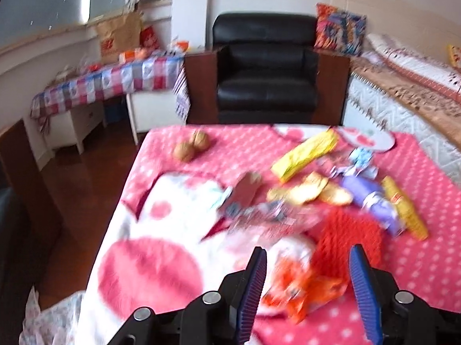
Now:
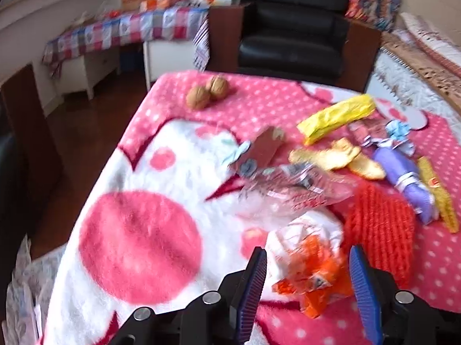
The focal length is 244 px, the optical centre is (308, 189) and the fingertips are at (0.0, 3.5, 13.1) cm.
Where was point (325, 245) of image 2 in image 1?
[296, 264]
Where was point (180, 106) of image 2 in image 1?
[169, 160]
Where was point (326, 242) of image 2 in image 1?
[297, 262]
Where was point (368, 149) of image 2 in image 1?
[336, 178]
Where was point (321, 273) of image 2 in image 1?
[294, 286]
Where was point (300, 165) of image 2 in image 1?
[275, 202]
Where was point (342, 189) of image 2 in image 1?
[310, 217]
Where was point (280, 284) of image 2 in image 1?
[267, 299]
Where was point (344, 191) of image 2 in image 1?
[312, 219]
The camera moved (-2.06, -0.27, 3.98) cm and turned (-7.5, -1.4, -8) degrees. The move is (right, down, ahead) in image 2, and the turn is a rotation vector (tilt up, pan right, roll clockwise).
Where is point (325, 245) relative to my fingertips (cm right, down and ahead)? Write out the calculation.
Match in image 1: (296, 264)
Lens distortion: too large to triangulate
Estimated depth ≈ 14.4 cm
Right of the camera = (x - centre x) * depth / focal length = (325 - 308) * 14.4 / 244 = 1.0 cm
Down from the camera = (y - centre y) * depth / focal length = (245 - 189) * 14.4 / 244 = 3.3 cm
From the fingertips = (right, down, depth) - fingertips = (1.0, 3.3, 14.4) - (0.0, 3.5, 13.1) = (1.0, -0.2, 1.3) cm
Between the fingers? maybe
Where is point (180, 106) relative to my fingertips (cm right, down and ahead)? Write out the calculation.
Match in image 1: (169, 160)
Lens distortion: too large to triangulate
Estimated depth ≈ 27.4 cm
Right of the camera ≈ -16.7 cm
Down from the camera ≈ -10.9 cm
From the fingertips = (right, down, depth) - fingertips = (-16.7, -10.9, 27.4) - (0.0, 3.5, 13.1) = (-16.7, -14.4, 14.3) cm
Between the fingers? no
